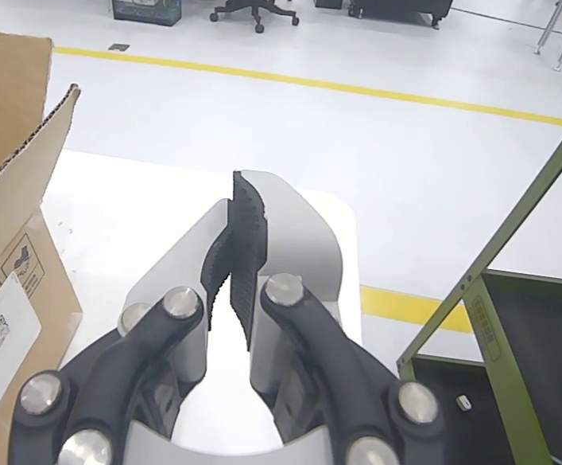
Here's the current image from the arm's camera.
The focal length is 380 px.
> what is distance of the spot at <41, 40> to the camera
The spot at <41, 40> sits about 25 centimeters away.
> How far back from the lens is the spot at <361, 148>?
Around 176 centimeters.
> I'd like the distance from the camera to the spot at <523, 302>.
70 centimeters from the camera.
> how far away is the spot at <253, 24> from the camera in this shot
Looks like 271 centimeters.
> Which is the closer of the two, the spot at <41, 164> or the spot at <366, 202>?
Looks like the spot at <41, 164>.
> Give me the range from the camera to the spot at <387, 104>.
About 209 centimeters.
